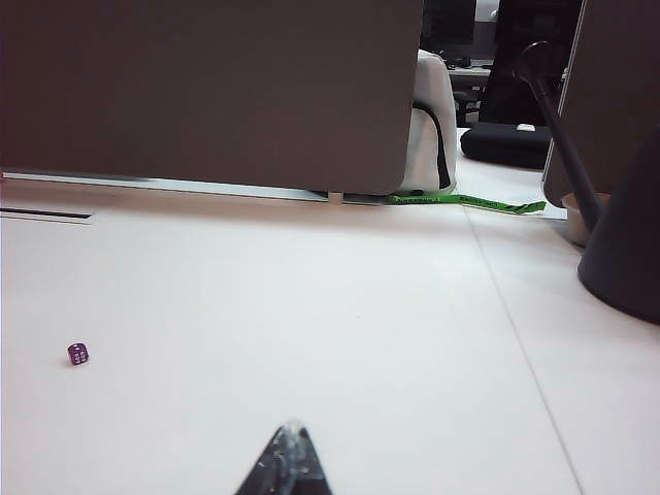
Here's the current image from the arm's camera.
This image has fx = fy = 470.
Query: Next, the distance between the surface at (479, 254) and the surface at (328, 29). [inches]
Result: 13.7 inches
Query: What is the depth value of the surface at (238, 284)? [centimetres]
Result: 48.9 centimetres
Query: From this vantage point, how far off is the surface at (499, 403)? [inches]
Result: 13.6 inches
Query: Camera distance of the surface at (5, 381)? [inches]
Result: 13.5 inches
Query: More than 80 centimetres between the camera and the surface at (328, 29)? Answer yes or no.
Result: no
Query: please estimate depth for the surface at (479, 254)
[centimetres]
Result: 58.1 centimetres
